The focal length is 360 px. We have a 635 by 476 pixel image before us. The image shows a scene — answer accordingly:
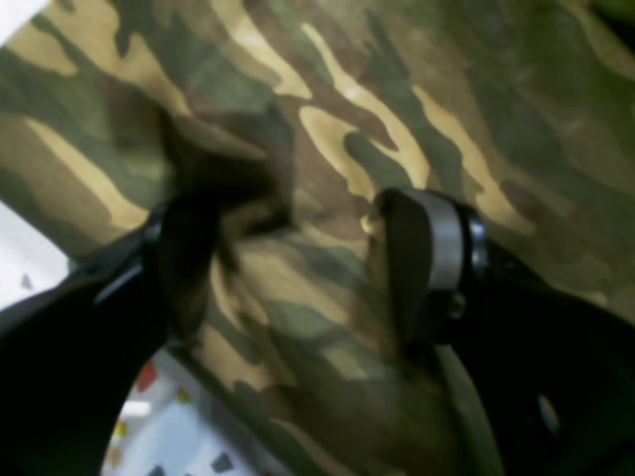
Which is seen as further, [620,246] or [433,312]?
[620,246]

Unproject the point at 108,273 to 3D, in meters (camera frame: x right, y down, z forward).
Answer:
(-0.042, 0.007, 0.071)

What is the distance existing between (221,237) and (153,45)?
2.43 inches

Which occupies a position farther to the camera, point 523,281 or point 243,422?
point 243,422

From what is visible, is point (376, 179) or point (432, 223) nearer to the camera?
point (432, 223)

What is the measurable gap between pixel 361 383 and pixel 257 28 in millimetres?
115

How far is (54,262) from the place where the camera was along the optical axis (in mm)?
117

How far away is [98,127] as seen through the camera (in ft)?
0.352

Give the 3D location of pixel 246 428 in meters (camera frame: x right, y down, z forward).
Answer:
(-0.023, 0.062, 0.115)

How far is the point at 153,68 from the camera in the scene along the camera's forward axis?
0.108 meters

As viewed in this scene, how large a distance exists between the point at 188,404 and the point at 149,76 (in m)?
0.106

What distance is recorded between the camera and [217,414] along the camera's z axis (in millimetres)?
119

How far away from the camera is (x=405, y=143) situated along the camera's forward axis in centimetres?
12.3

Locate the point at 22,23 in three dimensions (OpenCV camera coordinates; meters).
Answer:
(-0.096, -0.070, 0.114)

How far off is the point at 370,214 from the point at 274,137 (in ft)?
0.128

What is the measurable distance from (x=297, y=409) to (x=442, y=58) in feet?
0.413

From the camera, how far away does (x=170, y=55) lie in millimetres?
109

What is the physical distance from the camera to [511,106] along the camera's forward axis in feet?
0.412

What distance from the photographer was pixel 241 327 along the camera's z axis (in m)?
0.114

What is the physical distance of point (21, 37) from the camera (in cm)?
10.5

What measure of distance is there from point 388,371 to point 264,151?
7.7cm
